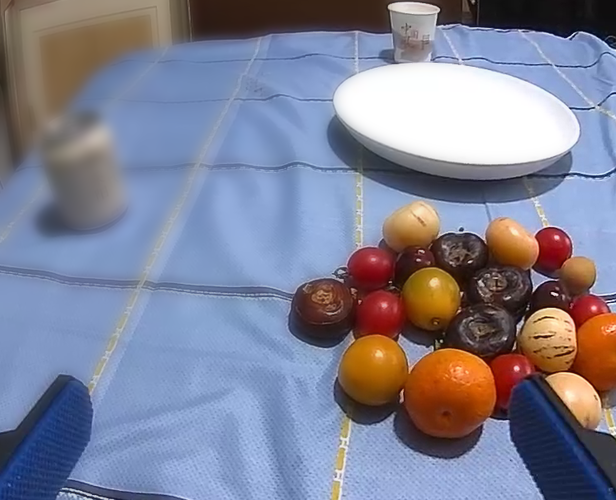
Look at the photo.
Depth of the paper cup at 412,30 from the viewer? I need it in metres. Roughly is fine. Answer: 0.64m
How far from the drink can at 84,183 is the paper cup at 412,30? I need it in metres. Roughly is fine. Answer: 0.48m
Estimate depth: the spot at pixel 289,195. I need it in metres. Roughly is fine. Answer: 0.43m
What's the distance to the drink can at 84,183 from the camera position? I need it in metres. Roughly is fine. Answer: 0.38m
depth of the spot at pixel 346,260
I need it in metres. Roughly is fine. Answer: 0.37m
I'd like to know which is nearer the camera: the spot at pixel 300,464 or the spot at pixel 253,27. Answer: the spot at pixel 300,464
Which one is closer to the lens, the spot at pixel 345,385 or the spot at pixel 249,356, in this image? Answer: the spot at pixel 345,385
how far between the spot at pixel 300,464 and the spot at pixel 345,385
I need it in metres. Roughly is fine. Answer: 0.05m
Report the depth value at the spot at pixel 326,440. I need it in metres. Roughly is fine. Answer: 0.25m
